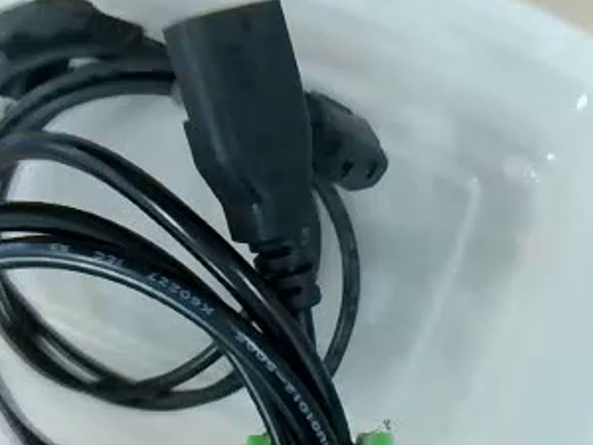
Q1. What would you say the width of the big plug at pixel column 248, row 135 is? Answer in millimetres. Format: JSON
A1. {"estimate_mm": 20}

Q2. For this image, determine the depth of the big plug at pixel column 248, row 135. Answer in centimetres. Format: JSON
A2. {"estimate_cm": 12.3}

